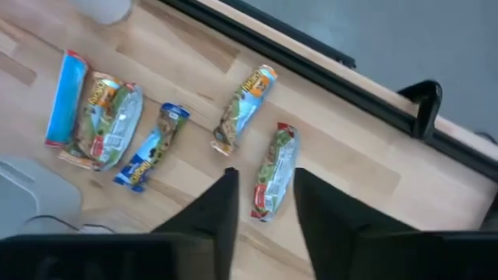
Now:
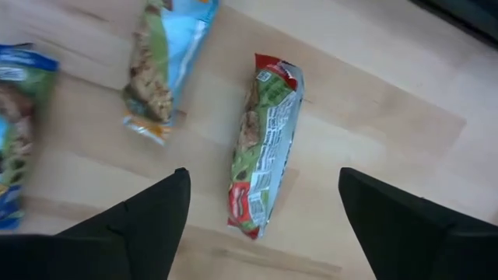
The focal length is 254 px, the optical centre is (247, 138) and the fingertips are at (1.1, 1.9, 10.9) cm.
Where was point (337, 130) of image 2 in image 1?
[319, 169]
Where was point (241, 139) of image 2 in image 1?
[265, 160]
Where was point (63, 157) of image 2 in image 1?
[175, 159]
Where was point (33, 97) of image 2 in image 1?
[176, 126]
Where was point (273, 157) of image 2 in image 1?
[281, 176]
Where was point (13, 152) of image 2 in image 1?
[160, 148]
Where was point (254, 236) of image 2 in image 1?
[264, 216]
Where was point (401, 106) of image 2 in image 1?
[358, 161]
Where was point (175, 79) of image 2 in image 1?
[238, 128]
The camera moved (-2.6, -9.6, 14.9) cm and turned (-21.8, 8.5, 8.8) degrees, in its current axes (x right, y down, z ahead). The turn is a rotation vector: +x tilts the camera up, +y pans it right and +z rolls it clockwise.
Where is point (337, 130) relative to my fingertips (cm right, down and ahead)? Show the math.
In image 1: (319, 169)
Lens distortion: small
With the camera's turn undone = (319, 169) rotated by (21.8, -8.5, -8.8) degrees = (277, 63)
Disparity in y = 63 - 130 = -67 px
Pixels from centre = 63 - 138 = -75 px
Depth = (focal length * move down - pixels from centre * move ahead) / disparity = (254 * (-9.6) - (-75) * 14.9) / (-67) = (-2438.4 - (-1117.5)) / (-67) = -1320.9 / (-67) = 19.7 cm
Right of the camera = (x - centre x) * depth / focal length = (337 - 247) * 19.7 / 254 = 7.0 cm
Down from the camera = (y - centre y) * depth / focal length = (130 - 138) * 19.7 / 254 = -0.6 cm
From the fingertips = (right, down, depth) - fingertips = (7.0, -0.6, 19.7) - (1.1, 1.9, 10.9) = (5.9, -2.5, 8.8) cm
If I closed now, would that point be between the fingertips? no
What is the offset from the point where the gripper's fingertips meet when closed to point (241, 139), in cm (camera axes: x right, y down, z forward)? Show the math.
In image 1: (265, 160)
Lens distortion: small
With the camera's turn undone = (265, 160) rotated by (21.8, -8.5, -8.8) degrees = (222, 61)
Disparity in y = 61 - 139 = -78 px
Pixels from centre = 61 - 138 = -77 px
Depth = (focal length * move down - pixels from centre * move ahead) / disparity = (254 * (-9.6) - (-77) * 14.9) / (-78) = (-2438.4 - (-1147.3)) / (-78) = -1291.1 / (-78) = 16.6 cm
Right of the camera = (x - centre x) * depth / focal length = (241 - 247) * 16.6 / 254 = -0.4 cm
Down from the camera = (y - centre y) * depth / focal length = (139 - 138) * 16.6 / 254 = 0.1 cm
From the fingertips = (right, down, depth) - fingertips = (-0.4, 0.1, 16.6) - (1.1, 1.9, 10.9) = (-1.5, -1.8, 5.7) cm
If I closed now, would that point be between the fingertips? no
